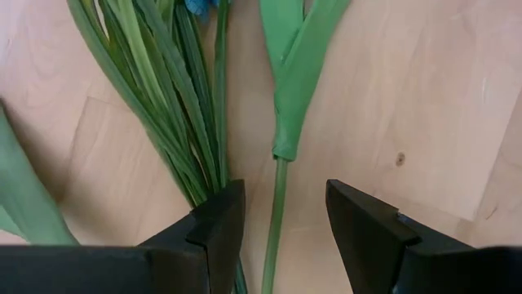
[request] Where does the single green stem at (276, 220) sit relative to the end effector, in its frame, along all three axes?
[reply] 0.4cm to the left, then 1.4cm down, then 0.3cm forward
